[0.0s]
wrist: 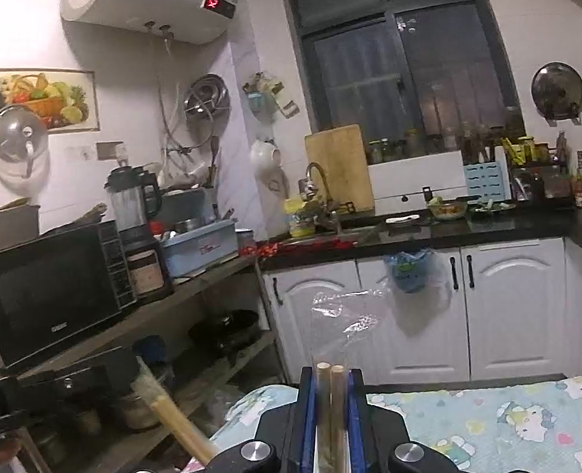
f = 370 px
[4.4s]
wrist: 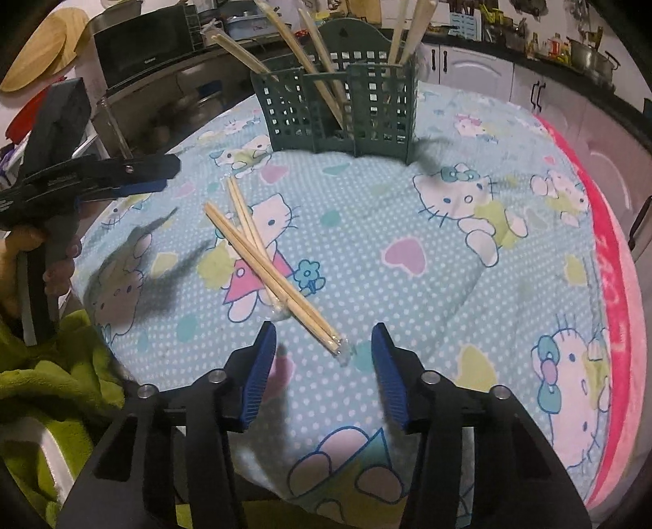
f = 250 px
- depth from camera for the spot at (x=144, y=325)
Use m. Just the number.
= 0.16
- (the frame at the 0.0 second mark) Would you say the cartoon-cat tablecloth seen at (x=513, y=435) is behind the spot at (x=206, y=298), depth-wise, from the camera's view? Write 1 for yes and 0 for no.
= 0
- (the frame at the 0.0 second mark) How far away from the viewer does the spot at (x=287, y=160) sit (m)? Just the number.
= 2.07
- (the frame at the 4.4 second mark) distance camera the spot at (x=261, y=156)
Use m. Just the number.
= 0.29
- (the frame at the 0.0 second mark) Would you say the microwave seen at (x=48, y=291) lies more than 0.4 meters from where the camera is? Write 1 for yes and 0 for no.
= 1
